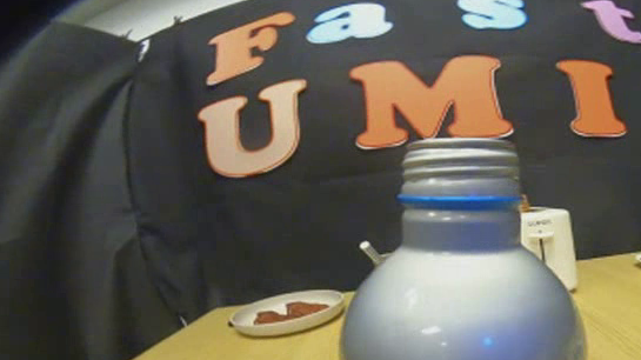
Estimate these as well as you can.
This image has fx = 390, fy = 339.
<question>Distance, pixel [221, 122] to the bottle at [462, 340]? Use centimeters. Round it.</question>
<answer>88 cm</answer>
<question>What's the 3D distance pixel [279, 228] to pixel [581, 127]? Use centimeters. Round it.</question>
<answer>65 cm</answer>
<question>Let me check the distance from pixel [347, 34] to pixel [479, 266]. Use centimeters. Round it.</question>
<answer>83 cm</answer>
<question>how far pixel [588, 173] from pixel [239, 30]
Use centimeters. Round it.</question>
<answer>88 cm</answer>
<question>please estimate depth for the bottle at [462, 340]
Use centimeters. Round it.</question>
<answer>6 cm</answer>
<question>I'd like to know which is nearer the camera: pixel [347, 34] or pixel [588, 173].</question>
<answer>pixel [588, 173]</answer>
<question>Work out how far pixel [239, 30] is from the camera's viewpoint. Use centimeters. Round it.</question>
<answer>90 cm</answer>
